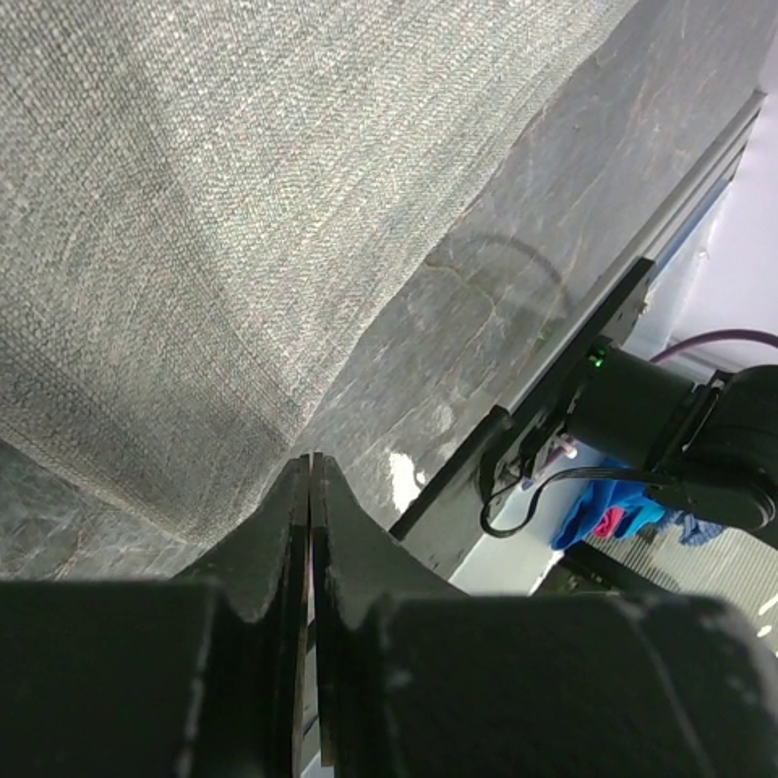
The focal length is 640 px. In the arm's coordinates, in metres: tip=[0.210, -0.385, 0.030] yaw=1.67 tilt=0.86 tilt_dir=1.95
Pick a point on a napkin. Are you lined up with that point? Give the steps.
Napkin: pixel (193, 211)
Where the gripper would land, going straight down: (255, 435)
Gap right in the image ≈ -0.009 m
Gap up in the image ≈ 0.061 m
Image right, in the arm's axes = (cos(yaw), sin(yaw)) = (cos(1.67), sin(1.67)) = (-0.099, 0.995)
Image up, in the arm's axes = (-sin(yaw), cos(yaw)) = (-0.995, -0.099)
Move = gap right · image right + gap up · image up = -0.009 · (-0.099, 0.995) + 0.061 · (-0.995, -0.099) = (-0.060, -0.015) m
New position = tip + move = (0.210, -0.385) + (-0.060, -0.015) = (0.150, -0.400) m
Length of the move = √((-0.060)² + (-0.015)²) = 0.062 m
Lined up (within 0.02 m)? 0.062 ≥ 0.02, so no
